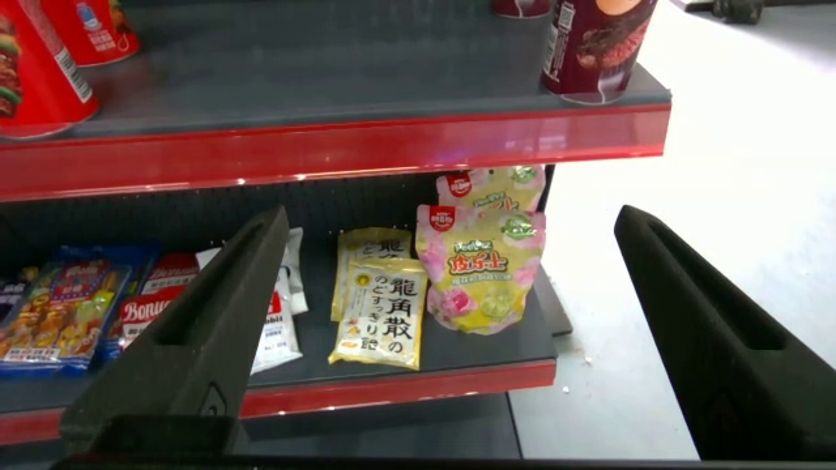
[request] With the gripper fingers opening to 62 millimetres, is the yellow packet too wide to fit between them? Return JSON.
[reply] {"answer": true}
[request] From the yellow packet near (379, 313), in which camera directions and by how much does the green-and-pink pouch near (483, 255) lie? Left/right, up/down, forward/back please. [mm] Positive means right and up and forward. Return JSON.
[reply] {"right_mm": 152, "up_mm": 97, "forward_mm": -78}
